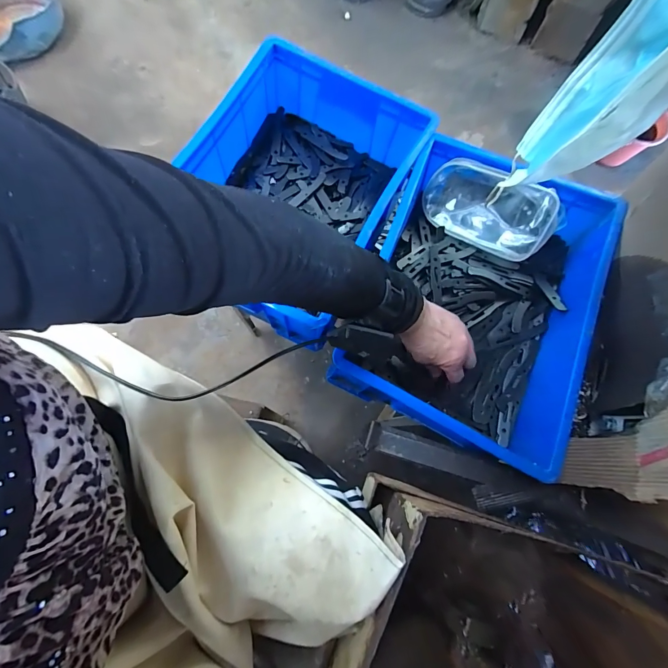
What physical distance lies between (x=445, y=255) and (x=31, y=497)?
549mm

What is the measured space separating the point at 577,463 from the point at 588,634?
176mm

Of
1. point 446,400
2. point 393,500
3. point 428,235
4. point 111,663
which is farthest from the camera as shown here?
point 428,235

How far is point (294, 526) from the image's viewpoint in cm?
32.2

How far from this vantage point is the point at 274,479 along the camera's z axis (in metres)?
0.348

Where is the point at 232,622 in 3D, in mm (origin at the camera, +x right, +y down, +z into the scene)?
(-91, 258, 317)

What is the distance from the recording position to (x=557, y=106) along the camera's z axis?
321 mm

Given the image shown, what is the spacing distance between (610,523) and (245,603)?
41.3 cm

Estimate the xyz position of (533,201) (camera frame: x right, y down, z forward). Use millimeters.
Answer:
(295, -196, 524)

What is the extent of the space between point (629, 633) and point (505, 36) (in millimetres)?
2054

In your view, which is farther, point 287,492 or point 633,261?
point 633,261

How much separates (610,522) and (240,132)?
2.442 feet

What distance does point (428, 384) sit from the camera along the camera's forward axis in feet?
1.737

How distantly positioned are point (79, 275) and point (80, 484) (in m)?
0.122

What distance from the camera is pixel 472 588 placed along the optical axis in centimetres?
47.0

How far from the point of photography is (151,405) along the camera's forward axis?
33.1cm

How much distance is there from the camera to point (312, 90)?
587 mm

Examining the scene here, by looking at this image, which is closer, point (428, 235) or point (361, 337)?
point (361, 337)

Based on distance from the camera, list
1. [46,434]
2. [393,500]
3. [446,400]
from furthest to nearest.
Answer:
[446,400]
[393,500]
[46,434]

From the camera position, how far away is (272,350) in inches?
47.40

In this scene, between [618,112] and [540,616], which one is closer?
[618,112]

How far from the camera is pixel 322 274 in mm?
280

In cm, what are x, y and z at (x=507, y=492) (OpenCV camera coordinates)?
(22.2, 20.3, 45.3)
